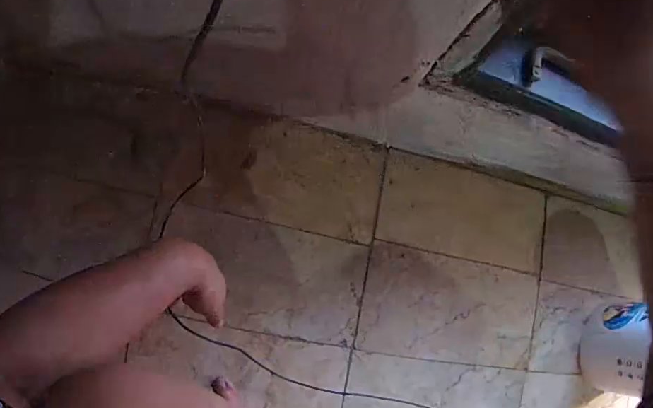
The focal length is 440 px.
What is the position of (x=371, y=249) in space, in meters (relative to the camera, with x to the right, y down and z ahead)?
(0.064, 0.065, 0.612)

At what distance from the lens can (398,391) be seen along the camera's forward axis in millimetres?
572

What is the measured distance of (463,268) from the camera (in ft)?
2.082

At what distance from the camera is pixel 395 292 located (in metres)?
0.606

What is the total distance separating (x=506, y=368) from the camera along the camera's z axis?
2.009 feet

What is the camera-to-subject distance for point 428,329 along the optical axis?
59.9cm

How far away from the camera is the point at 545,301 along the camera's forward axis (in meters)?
0.652

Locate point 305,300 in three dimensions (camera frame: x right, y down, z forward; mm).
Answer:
(-29, 130, 582)

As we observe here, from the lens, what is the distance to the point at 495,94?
0.464 metres

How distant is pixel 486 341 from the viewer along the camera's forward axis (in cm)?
61.6

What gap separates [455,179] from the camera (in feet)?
2.168
